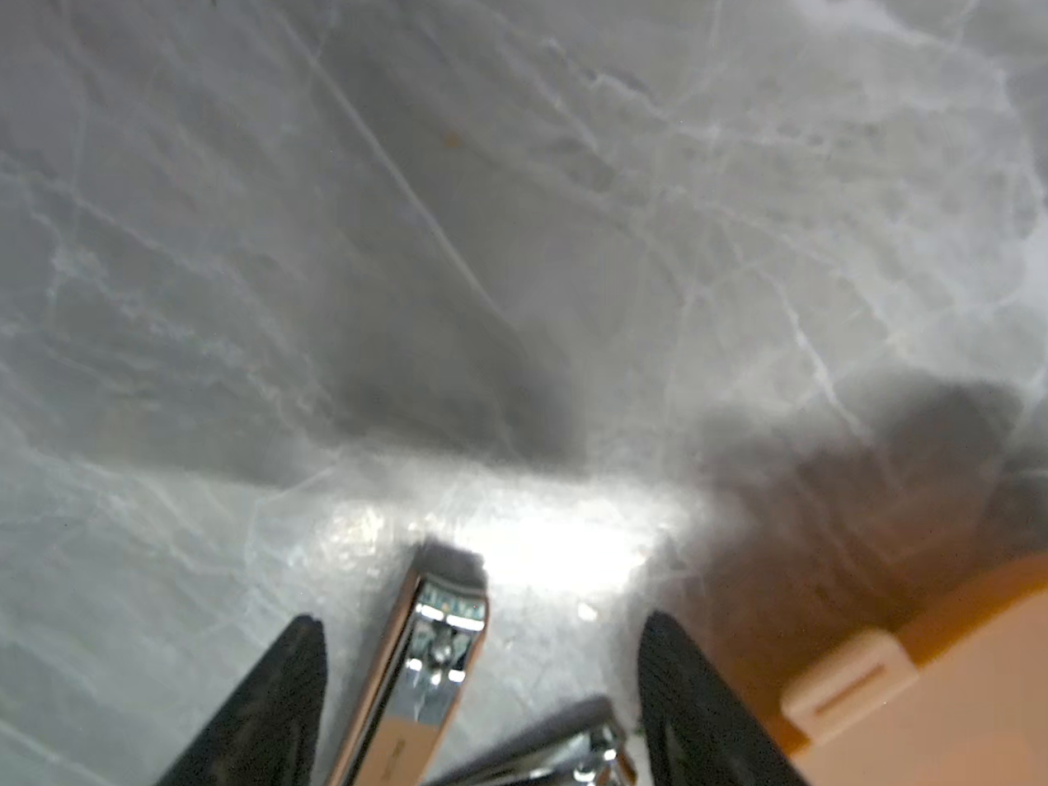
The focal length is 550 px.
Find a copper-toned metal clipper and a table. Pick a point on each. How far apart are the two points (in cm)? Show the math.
Copper-toned metal clipper: at (424, 688), depth ≈ 12.0 cm
Table: at (542, 543), depth ≈ 12.2 cm
Offset in the image plane ≈ 3.9 cm
Depth offset = 12.2 - 12.0 = 0.2 cm
Straight-line distance = √(offset in the image plane² + depth offset²) = √(3.9² + 0.2²) = 3.9 cm
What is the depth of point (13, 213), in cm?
10.5
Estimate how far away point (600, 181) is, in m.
0.105
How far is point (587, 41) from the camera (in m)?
0.100
